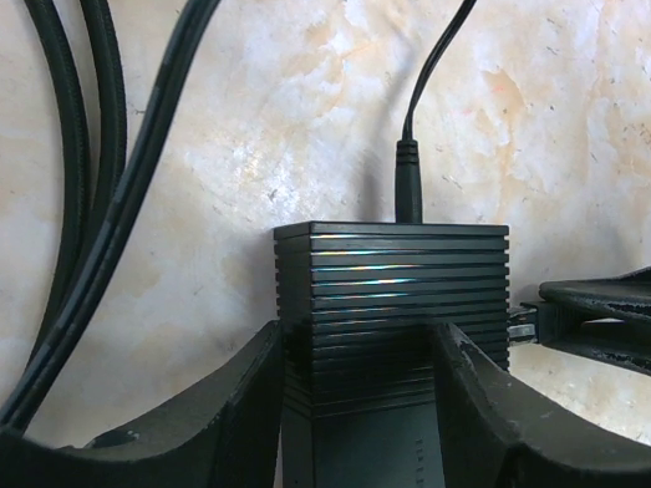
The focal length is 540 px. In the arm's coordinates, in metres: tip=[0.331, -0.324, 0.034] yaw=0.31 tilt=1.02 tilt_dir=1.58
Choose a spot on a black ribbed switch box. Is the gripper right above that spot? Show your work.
Black ribbed switch box: at (377, 280)
Spot straight below the gripper: (362, 337)
Offset right in the picture ≈ 0.000 m
Offset up in the picture ≈ 0.015 m
Picture right, in the arm's axes = (cos(yaw), sin(yaw)) = (cos(0.31), sin(0.31)) = (0.952, 0.305)
Picture up, in the arm's axes = (-sin(yaw), cos(yaw)) = (-0.305, 0.952)
Move = offset right * picture right + offset up * picture up = 0.000 * (0.952, 0.305) + 0.015 * (-0.305, 0.952) = (-0.005, 0.014) m
New position = tip + move = (0.331, -0.324) + (-0.005, 0.014) = (0.326, -0.310) m
Length of the move = sqrt((-0.005)^2 + 0.014^2) = 0.015 m
Lined up (within 0.02 m)? 0.015 < 0.02, so yes
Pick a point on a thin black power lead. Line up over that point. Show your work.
Thin black power lead: at (406, 158)
Spot straight below the gripper: (362, 337)
Offset right in the picture ≈ 0.017 m
Offset up in the picture ≈ 0.053 m
Picture right, in the arm's axes = (cos(yaw), sin(yaw)) = (cos(0.31), sin(0.31)) = (0.952, 0.305)
Picture up, in the arm's axes = (-sin(yaw), cos(yaw)) = (-0.305, 0.952)
Move = offset right * picture right + offset up * picture up = 0.017 * (0.952, 0.305) + 0.053 * (-0.305, 0.952) = (0.000, 0.056) m
New position = tip + move = (0.331, -0.324) + (0.000, 0.056) = (0.331, -0.268) m
Length of the move = sqrt(0.000^2 + 0.056^2) = 0.056 m
Lined up to begin with (within 0.02 m)? 0.056 >= 0.02, so no
